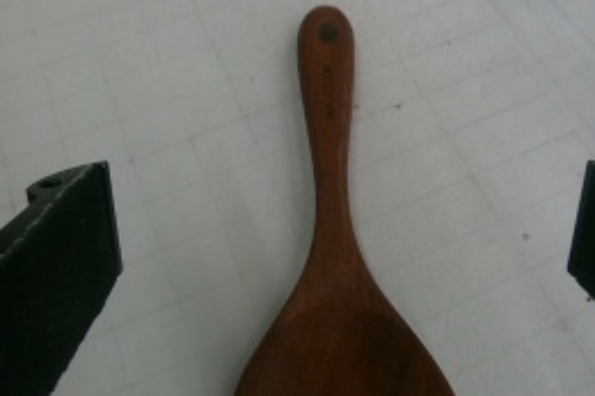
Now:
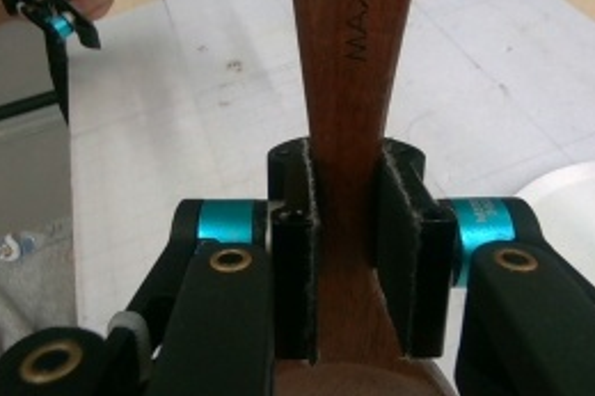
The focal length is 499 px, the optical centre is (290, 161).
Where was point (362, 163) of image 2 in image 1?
moved
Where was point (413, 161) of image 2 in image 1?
on the gripper
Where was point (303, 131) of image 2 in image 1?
out of view
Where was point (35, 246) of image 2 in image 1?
out of view
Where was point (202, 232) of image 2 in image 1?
moved
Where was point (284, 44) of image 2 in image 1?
out of view
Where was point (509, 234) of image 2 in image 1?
on the gripper
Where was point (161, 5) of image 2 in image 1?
out of view
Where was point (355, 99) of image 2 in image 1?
moved
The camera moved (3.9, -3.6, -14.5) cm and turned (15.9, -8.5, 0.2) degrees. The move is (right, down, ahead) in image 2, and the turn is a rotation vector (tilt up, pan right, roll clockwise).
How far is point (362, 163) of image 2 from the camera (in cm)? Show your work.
In image 1: it moved, so can't triangulate
Estimated depth ≈ 9.1 cm
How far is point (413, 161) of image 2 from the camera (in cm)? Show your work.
In image 1: it moves with the camera, so can't triangulate
Estimated depth ≈ 9.4 cm
